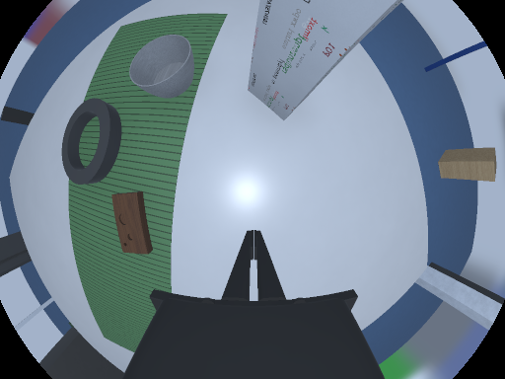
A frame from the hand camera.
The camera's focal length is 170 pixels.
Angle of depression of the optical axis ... 83 degrees
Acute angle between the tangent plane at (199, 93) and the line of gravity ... 88 degrees
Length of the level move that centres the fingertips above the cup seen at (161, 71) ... 19 centimeters
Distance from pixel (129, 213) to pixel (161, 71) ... 17 centimeters
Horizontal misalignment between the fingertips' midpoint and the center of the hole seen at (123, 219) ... 15 centimeters
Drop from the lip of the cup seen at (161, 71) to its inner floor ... 4 centimeters
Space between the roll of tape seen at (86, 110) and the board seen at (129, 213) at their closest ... 3 centimeters
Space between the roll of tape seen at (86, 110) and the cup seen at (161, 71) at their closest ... 5 centimeters
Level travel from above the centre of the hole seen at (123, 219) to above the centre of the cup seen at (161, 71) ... 17 centimeters
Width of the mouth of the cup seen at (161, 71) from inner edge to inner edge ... 6 centimeters
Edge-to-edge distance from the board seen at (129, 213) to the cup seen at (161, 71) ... 10 centimeters
